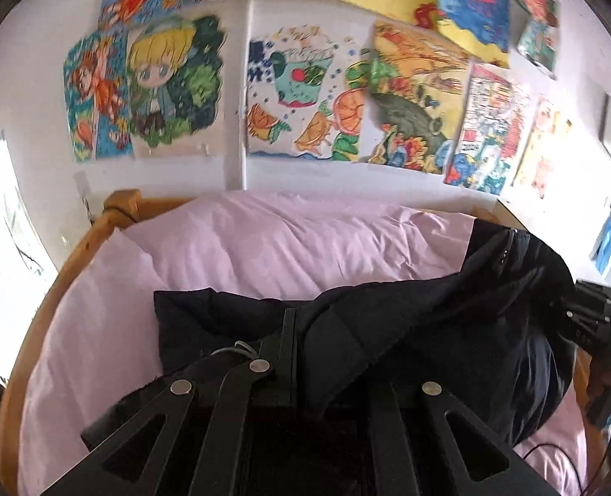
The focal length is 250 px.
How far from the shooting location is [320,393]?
0.237 feet

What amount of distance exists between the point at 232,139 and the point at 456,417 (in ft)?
1.970

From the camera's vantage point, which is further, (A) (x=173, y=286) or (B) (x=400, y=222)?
(B) (x=400, y=222)

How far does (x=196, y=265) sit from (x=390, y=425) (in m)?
0.382

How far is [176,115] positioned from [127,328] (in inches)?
18.13

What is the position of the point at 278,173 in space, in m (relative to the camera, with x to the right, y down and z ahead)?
(-0.066, -0.181, 0.596)

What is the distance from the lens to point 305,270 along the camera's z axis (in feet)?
1.414

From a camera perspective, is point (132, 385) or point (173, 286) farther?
point (173, 286)

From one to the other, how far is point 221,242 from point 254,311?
0.154 meters

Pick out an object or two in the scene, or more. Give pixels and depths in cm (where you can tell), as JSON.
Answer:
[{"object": "bed", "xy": [74, 323]}, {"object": "drawings", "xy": [300, 97], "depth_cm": 47.7}, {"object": "black garment", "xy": [444, 344], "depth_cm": 14.4}]

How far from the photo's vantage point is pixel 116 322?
265 mm

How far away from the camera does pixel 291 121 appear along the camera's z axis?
1.661 feet

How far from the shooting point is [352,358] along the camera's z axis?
77mm

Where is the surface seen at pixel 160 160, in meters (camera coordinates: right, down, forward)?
(-0.363, -0.219, 0.536)

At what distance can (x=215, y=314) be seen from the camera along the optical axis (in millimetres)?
304

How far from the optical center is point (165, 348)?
252mm

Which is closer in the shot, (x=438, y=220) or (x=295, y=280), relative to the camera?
(x=295, y=280)

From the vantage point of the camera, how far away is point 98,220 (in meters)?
0.474
